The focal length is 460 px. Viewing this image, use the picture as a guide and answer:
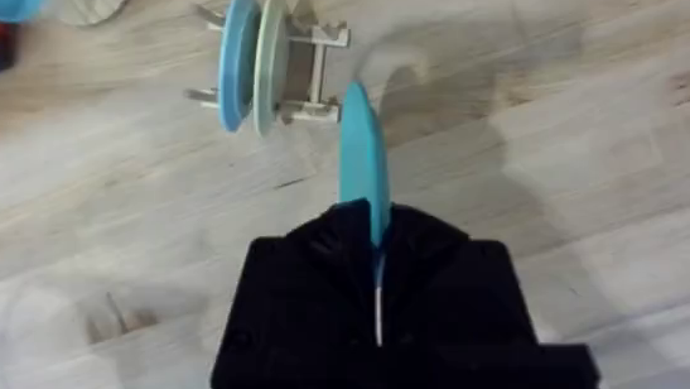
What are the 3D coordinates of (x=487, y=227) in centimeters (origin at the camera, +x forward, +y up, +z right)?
(42.6, -3.1, 13.3)

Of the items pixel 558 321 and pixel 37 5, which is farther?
pixel 558 321

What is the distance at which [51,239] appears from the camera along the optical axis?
1.583 feet

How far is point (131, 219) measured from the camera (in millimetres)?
469

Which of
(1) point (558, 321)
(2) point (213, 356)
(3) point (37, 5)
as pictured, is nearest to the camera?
(3) point (37, 5)

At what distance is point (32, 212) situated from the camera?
0.48 metres

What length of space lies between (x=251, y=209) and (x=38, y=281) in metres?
0.24

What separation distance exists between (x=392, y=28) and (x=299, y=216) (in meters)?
0.20

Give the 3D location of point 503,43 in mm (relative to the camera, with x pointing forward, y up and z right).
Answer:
(400, 135, 142)

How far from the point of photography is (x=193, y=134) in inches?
17.66

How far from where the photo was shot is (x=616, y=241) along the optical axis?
1.353 feet

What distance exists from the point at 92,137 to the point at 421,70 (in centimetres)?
32.3

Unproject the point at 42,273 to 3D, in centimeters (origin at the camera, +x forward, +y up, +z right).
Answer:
(48.9, -8.0, -30.6)

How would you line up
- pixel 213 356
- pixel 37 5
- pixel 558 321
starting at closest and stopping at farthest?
1. pixel 37 5
2. pixel 558 321
3. pixel 213 356

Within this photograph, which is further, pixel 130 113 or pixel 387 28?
pixel 130 113

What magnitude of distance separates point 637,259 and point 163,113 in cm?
46.5

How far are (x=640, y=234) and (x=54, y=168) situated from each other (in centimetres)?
56.2

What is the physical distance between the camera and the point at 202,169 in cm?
45.2

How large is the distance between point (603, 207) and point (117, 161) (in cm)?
46.2

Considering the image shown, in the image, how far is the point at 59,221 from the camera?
479 mm

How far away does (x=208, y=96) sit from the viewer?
414mm

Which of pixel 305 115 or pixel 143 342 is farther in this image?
pixel 143 342

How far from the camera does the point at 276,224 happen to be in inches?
17.74
